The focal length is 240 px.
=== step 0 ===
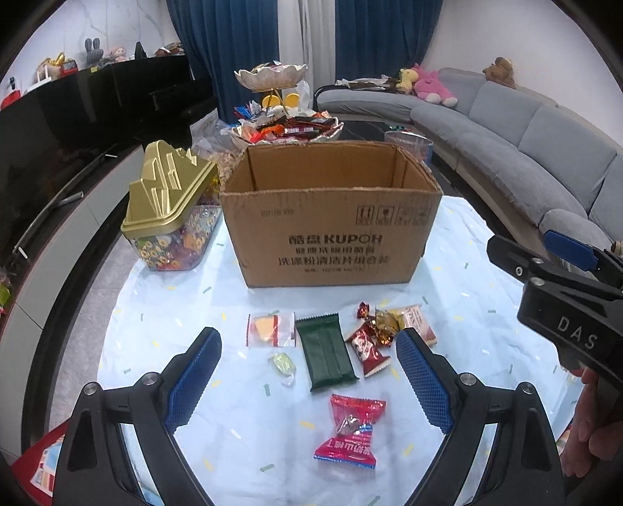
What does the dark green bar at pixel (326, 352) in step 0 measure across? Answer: 4.7 cm
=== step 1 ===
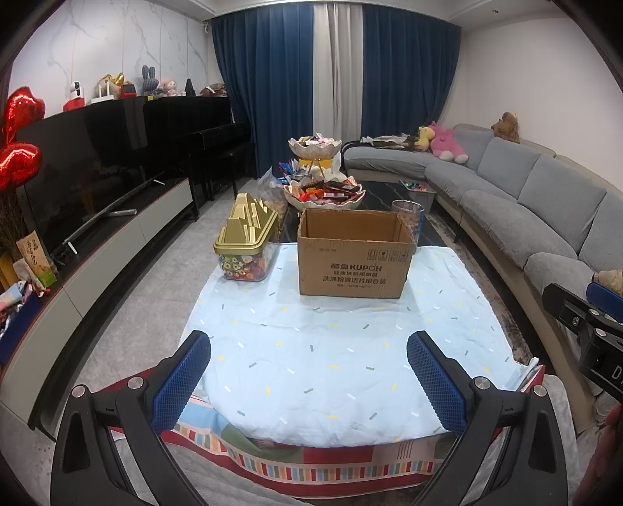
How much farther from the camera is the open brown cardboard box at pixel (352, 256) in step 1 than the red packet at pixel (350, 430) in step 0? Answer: 28.3 cm
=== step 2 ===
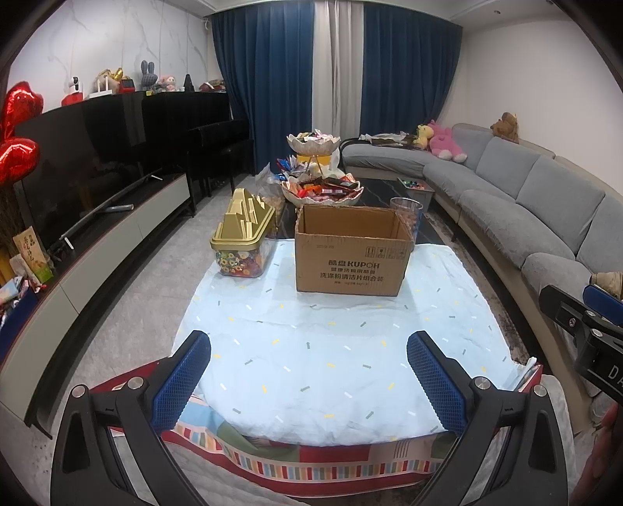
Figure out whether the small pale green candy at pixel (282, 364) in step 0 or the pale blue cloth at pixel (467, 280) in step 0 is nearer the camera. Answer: The small pale green candy
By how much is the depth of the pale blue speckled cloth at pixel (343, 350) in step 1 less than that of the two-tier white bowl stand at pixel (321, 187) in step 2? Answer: 32.9 cm
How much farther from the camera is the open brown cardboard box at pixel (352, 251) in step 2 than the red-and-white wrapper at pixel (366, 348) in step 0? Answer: 21.1 cm
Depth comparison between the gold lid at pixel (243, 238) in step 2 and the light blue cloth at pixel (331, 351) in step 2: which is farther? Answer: The gold lid
